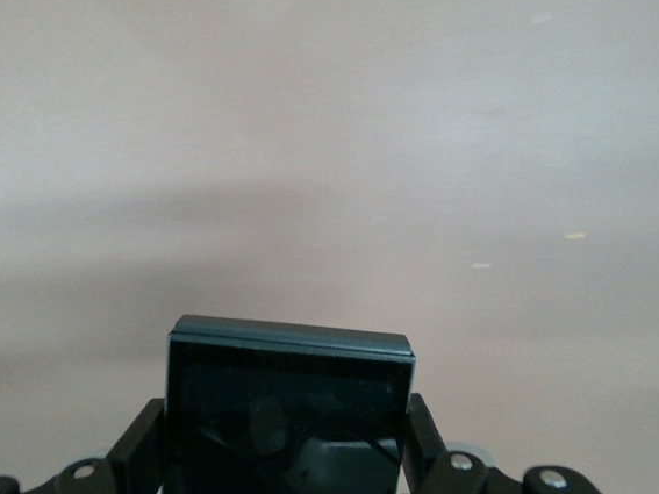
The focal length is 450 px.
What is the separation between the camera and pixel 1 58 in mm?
366

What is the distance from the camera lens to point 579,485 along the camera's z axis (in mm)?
99

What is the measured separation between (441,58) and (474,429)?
33.2 centimetres

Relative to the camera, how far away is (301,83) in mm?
368

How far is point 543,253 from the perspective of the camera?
39.2 centimetres

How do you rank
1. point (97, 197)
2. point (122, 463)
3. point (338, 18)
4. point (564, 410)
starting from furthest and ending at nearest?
point (564, 410)
point (97, 197)
point (338, 18)
point (122, 463)

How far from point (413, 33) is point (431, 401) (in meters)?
0.32

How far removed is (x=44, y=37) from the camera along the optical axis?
0.36 m

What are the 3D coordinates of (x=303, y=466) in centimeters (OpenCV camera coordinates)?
(-0.8, 6.6, 13.4)

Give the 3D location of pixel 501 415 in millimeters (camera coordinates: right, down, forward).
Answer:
(160, 157, 421)

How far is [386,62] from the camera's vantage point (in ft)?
1.20

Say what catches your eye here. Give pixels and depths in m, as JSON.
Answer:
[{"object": "black glossy phone", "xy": [288, 419], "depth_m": 0.132}]

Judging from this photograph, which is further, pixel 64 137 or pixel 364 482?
pixel 64 137

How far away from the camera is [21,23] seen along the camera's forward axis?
36.1 centimetres

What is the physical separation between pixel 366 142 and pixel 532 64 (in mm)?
145

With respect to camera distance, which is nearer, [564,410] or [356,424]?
[356,424]

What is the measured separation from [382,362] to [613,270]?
35.0 cm

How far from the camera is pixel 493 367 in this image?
0.41 meters
